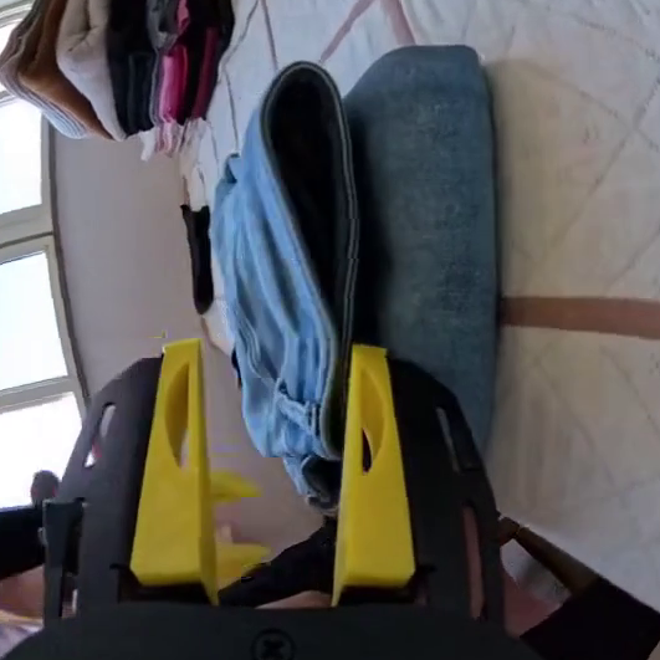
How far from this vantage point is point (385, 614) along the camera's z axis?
0.04 m

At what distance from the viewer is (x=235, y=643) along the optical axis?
36 millimetres

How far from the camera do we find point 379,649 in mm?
38

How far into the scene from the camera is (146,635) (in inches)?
1.35

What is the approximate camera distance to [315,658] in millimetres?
36

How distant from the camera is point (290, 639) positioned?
0.04m
